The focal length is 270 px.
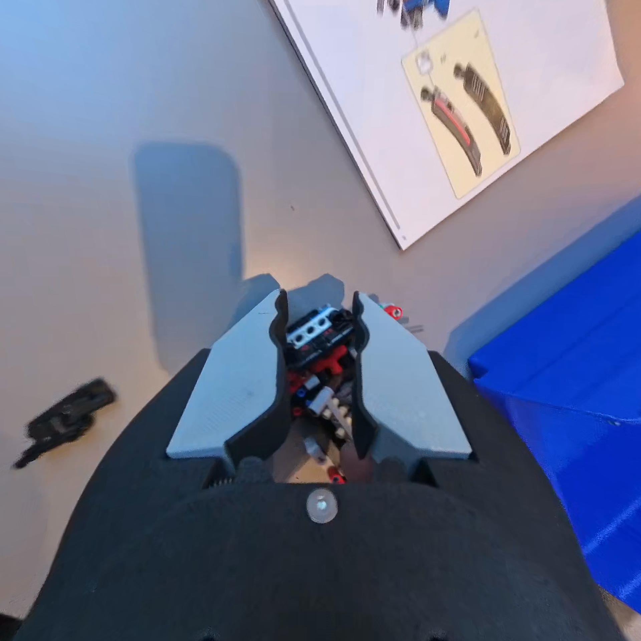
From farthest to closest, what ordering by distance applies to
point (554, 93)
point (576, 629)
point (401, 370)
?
1. point (554, 93)
2. point (401, 370)
3. point (576, 629)

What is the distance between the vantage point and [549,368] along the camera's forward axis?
6.37 inches

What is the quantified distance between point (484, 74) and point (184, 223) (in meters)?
0.20

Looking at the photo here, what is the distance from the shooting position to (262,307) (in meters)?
0.12

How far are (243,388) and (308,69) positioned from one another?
0.534 feet

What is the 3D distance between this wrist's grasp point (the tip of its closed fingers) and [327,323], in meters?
0.02

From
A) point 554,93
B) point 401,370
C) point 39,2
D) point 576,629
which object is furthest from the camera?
point 554,93

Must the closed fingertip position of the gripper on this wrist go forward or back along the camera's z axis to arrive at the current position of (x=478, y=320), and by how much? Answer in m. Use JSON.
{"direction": "forward", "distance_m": 0.057}

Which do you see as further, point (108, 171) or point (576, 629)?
point (108, 171)

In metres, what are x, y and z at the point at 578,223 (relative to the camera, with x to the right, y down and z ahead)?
(0.206, -0.077, 0.214)

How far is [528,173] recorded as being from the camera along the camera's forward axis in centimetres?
19.2

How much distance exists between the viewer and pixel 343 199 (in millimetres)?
162

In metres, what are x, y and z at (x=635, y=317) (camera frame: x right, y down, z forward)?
(0.187, -0.002, 0.160)

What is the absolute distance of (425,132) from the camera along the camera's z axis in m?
0.16

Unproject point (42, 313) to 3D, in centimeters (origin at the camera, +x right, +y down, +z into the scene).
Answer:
(-13.8, -0.3, 13.4)

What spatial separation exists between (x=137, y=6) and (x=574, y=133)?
0.901 ft

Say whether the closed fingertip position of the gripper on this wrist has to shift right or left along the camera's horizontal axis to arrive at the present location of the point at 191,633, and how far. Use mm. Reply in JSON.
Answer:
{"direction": "left", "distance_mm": 17}

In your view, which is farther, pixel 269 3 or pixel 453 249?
pixel 453 249

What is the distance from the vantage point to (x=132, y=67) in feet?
0.40

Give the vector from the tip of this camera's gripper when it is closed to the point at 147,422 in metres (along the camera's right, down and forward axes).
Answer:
(-0.044, 0.040, -0.084)

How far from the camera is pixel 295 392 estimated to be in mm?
150

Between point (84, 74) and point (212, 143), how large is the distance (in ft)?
0.18

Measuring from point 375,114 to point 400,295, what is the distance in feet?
0.36

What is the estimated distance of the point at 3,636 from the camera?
0.19 metres

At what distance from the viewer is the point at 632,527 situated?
8.85 inches

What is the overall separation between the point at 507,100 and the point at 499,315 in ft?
0.47

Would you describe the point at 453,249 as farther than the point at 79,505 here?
Yes
